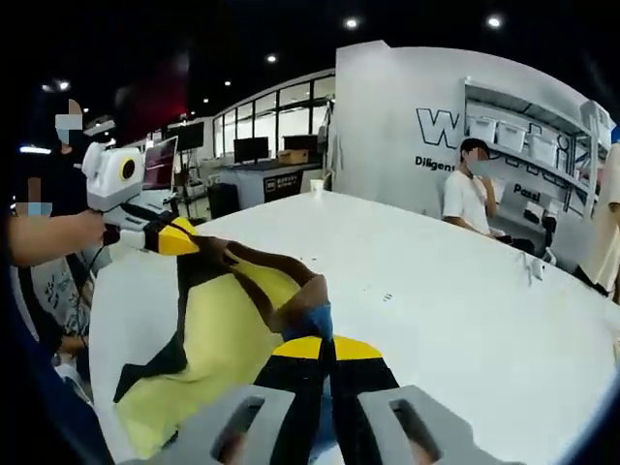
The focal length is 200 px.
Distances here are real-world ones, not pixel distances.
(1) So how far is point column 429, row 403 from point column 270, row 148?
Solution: About 500.8 cm apart.
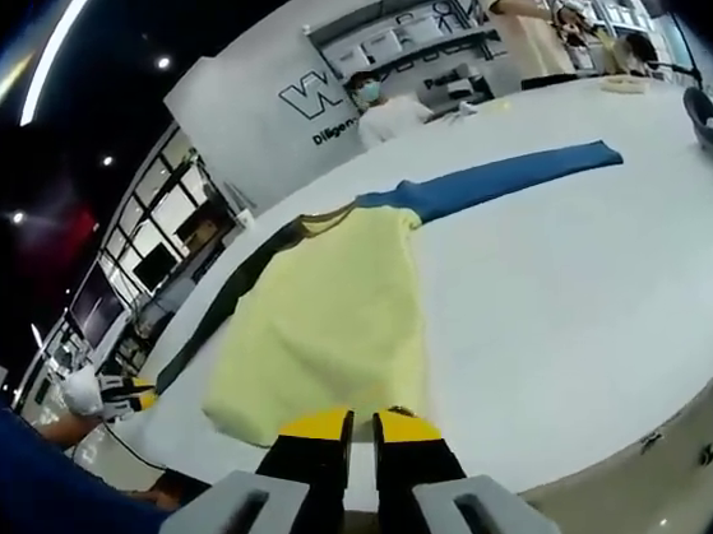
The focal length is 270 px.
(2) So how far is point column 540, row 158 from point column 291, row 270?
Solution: About 42.1 cm apart.
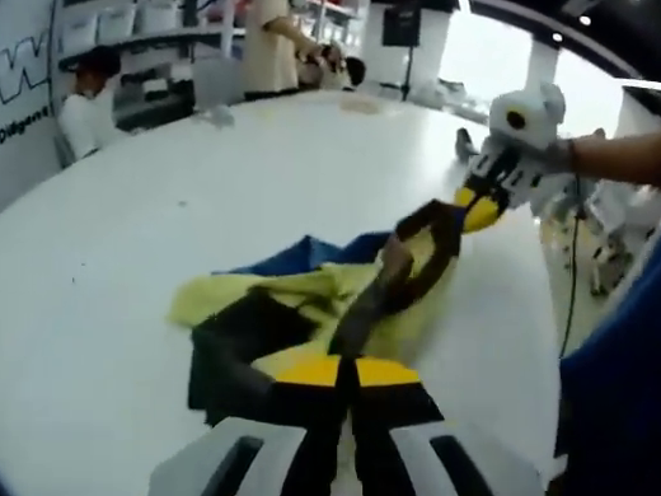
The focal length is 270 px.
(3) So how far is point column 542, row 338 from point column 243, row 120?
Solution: About 102.8 cm apart.
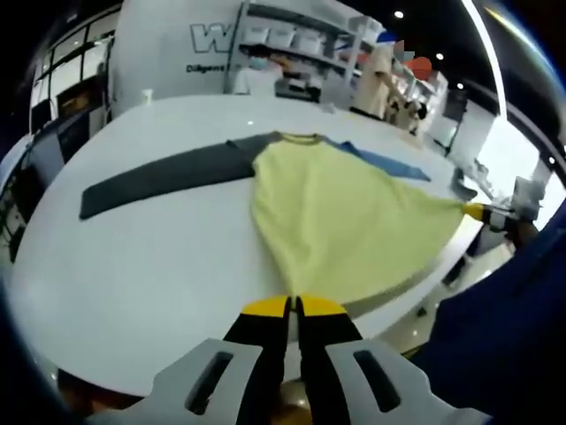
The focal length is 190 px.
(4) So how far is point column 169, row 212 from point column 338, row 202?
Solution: About 24.6 cm apart.
